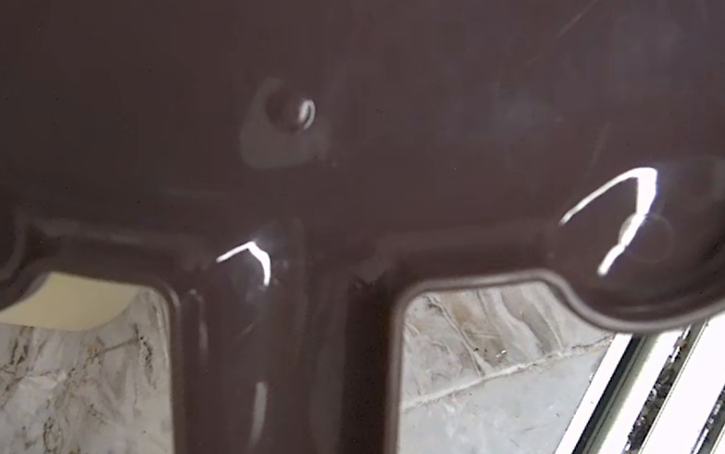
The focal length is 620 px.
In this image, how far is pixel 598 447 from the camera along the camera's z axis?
14.43 inches

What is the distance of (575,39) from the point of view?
0.083 m

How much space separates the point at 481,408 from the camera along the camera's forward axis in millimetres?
373

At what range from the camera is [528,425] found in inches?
14.54

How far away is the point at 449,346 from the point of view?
0.382 m

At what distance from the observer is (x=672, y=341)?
0.378 metres

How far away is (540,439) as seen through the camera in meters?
0.368

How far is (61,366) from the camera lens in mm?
391

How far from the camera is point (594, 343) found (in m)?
0.379
